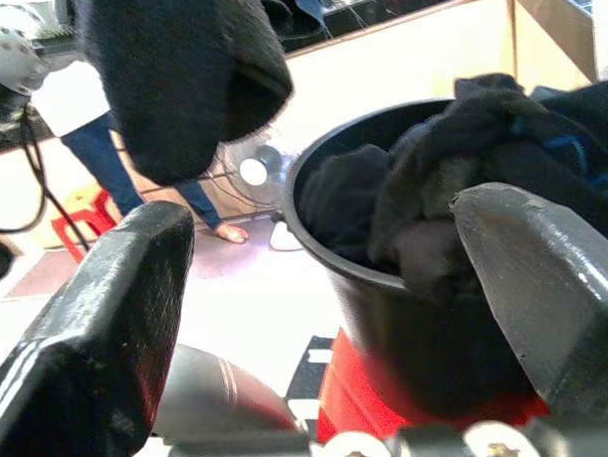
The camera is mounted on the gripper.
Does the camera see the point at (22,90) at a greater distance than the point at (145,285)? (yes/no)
yes
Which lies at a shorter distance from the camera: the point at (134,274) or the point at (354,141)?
the point at (134,274)
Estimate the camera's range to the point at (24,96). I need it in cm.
28.7 cm
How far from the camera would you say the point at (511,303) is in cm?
8.2 cm
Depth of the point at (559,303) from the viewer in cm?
6.8 cm
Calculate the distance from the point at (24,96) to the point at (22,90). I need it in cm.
0.5 cm
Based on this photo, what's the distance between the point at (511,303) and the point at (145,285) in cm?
7.0 cm
